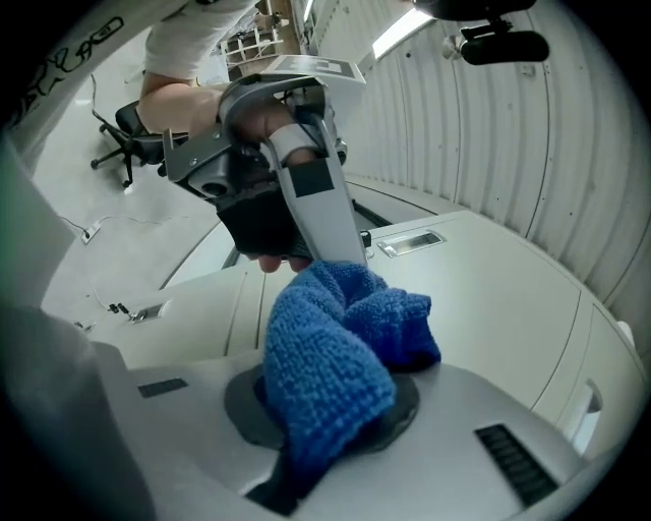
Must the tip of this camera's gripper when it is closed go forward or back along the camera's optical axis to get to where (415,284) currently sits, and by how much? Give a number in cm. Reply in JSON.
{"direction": "forward", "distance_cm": 4.3}

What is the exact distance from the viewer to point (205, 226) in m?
2.020

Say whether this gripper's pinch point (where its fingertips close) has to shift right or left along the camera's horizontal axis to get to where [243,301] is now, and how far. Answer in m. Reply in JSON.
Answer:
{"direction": "left", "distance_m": 0.093}

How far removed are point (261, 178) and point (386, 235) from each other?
0.654ft

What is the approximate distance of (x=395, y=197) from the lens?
1677 millimetres

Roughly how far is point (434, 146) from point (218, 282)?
1930mm

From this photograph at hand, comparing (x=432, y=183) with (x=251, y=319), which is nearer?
(x=251, y=319)

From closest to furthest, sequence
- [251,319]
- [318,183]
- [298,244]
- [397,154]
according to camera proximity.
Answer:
[318,183] → [298,244] → [251,319] → [397,154]

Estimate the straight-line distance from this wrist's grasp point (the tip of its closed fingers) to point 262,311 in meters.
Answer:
0.076

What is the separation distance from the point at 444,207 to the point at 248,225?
1636 mm

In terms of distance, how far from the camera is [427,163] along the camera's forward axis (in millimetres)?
1308

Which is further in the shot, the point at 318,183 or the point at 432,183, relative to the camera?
the point at 432,183

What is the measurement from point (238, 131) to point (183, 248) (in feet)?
7.315

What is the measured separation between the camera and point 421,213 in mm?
1312

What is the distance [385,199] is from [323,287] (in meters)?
2.123

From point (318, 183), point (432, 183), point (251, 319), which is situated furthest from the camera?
point (432, 183)

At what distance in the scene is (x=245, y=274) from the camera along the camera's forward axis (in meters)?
0.214

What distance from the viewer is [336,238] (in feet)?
0.255

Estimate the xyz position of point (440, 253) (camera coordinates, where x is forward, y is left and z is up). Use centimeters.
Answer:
(18.0, -15.4, 0.8)

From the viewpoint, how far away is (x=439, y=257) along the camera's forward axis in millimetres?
175

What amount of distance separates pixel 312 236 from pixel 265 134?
7.3 centimetres

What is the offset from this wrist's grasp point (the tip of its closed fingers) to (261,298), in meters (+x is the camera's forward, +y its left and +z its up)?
(0.062, 0.069, 0.008)

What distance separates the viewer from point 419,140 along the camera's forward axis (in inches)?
50.19

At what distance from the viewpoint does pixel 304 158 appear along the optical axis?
2.89 inches

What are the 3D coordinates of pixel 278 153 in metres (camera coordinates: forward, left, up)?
(0.075, 0.028, 0.060)

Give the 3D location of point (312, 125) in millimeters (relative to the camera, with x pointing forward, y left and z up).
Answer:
(73, 8, 78)
